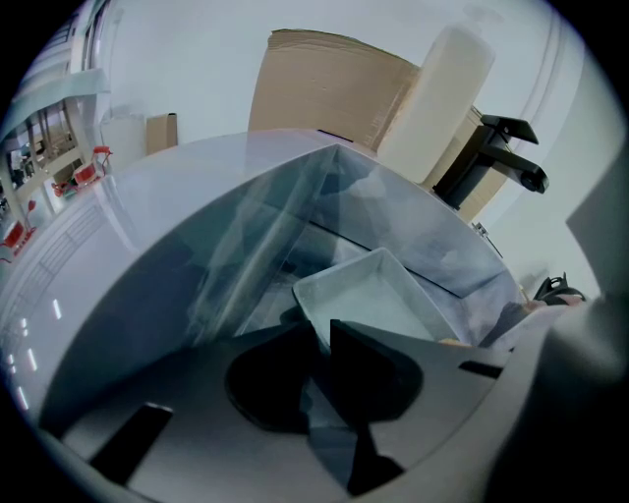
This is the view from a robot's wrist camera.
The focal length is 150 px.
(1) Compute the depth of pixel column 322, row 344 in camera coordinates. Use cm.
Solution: 10.4 centimeters
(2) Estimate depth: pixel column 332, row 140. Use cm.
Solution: 15.7 centimeters
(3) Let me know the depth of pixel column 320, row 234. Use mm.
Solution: 247 millimeters
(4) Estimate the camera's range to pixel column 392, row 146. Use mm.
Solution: 144 millimeters
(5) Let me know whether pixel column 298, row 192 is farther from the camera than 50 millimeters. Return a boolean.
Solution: true
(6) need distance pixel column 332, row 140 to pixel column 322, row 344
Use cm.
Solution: 21.5 centimeters
